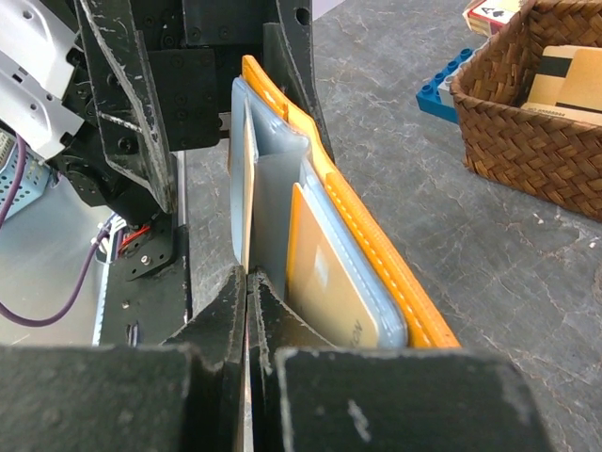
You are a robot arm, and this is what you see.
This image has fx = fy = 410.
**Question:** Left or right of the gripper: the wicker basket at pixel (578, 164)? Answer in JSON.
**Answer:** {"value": "right"}

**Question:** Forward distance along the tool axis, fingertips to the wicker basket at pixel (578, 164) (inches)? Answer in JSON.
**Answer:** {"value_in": 3.5}

